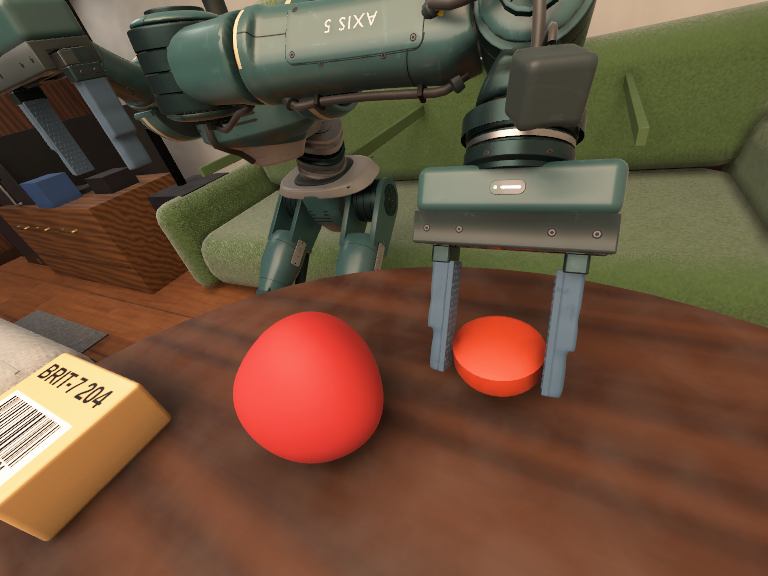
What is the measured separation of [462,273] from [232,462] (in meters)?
0.282

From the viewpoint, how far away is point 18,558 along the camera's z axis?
0.227 metres

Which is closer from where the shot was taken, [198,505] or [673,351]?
[198,505]

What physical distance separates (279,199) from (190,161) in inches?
138.01

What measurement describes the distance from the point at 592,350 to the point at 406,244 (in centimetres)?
109.9

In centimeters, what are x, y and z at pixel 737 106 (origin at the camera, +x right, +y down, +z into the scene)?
(117.0, -60.1, 112.2)

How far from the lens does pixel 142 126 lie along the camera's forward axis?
287.9cm

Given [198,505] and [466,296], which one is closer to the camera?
[198,505]

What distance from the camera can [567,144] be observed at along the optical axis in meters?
0.185

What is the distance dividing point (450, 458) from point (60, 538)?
27.1 cm

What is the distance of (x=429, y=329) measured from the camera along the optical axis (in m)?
0.321

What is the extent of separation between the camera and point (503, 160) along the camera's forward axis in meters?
0.186

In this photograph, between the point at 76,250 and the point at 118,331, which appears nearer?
the point at 118,331

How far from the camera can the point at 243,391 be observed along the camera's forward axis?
203mm

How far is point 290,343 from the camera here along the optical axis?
0.646ft

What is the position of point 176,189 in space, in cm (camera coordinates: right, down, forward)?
(-123.0, -58.4, 200.9)

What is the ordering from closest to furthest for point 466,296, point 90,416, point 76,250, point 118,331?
point 90,416 < point 466,296 < point 118,331 < point 76,250

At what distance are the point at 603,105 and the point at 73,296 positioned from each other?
11.034 feet

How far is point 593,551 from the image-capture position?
6.62 inches

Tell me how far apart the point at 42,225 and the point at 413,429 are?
10.453ft

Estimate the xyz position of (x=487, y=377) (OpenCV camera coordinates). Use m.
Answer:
(0.064, 0.055, 0.209)

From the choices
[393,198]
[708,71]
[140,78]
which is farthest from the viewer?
[708,71]

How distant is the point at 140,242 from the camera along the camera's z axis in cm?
210.0
